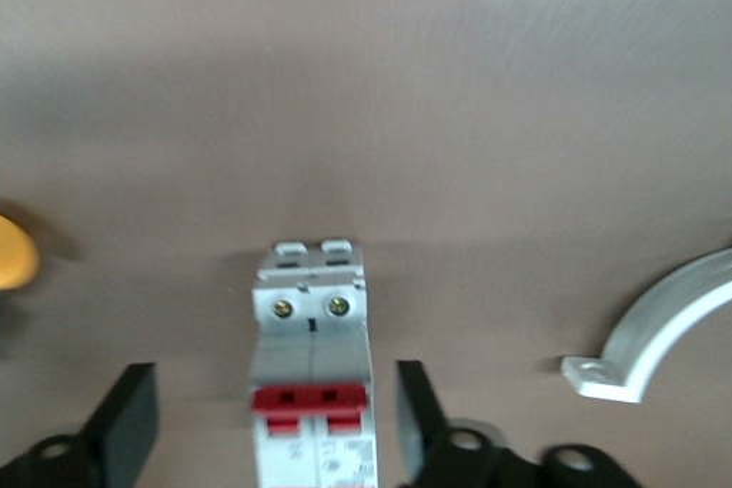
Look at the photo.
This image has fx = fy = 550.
Input: How far is it from the fingertips to the white curved bracket?
Output: roughly 6.6 in
Input: What is the lateral distance, with direction, from the gripper tips to the breaker at (313, 408)?
Output: 0.4 in right
